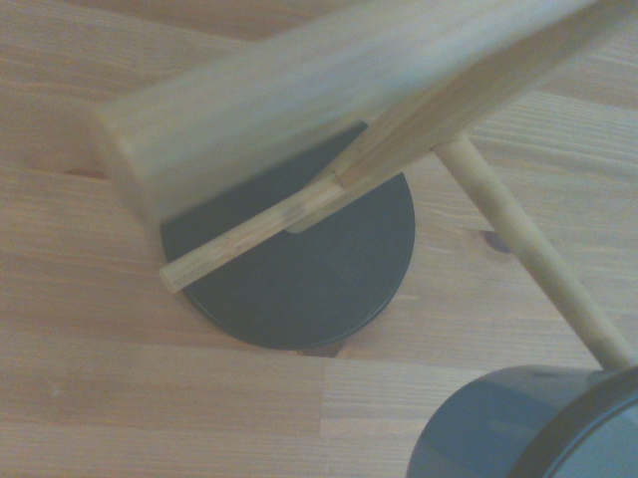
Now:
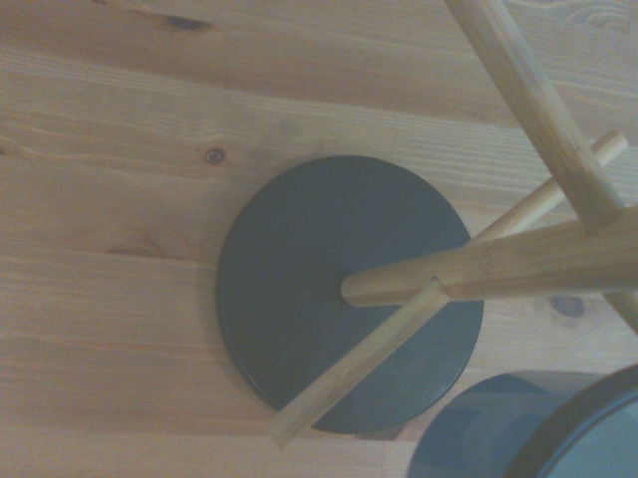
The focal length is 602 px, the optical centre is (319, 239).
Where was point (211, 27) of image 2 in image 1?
out of view
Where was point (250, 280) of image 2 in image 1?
[198, 201]
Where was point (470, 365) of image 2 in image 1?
[407, 292]
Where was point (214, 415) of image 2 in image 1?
[163, 327]
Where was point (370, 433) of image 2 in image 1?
[310, 350]
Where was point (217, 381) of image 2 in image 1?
[167, 296]
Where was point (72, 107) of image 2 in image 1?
[35, 39]
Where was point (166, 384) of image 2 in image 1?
[118, 297]
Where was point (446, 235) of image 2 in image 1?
hidden
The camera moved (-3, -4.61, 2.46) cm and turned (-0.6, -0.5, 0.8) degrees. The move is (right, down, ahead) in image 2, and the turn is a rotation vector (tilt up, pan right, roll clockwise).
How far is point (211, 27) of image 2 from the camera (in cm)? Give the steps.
Match in image 1: out of view, so can't triangulate
Depth ≈ 35.1 cm
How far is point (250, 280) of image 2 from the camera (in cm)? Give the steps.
Match in image 1: (198, 201)
Lens distortion: small
Without the rotation = (198, 201) rotated by (0.6, 0.5, -0.8) degrees = (203, 196)
Parallax in y = 196 - 280 = -84 px
Pixels from centre = 196 - 239 = -43 px
Depth = (focal length × move down - pixels from centre × move ahead) / parallax = (602 × (-4.61) - (-43) × 2.46) / (-84) = (-2775.22 - (-105.78)) / (-84) = -2669.44 / (-84) = 31.8 cm
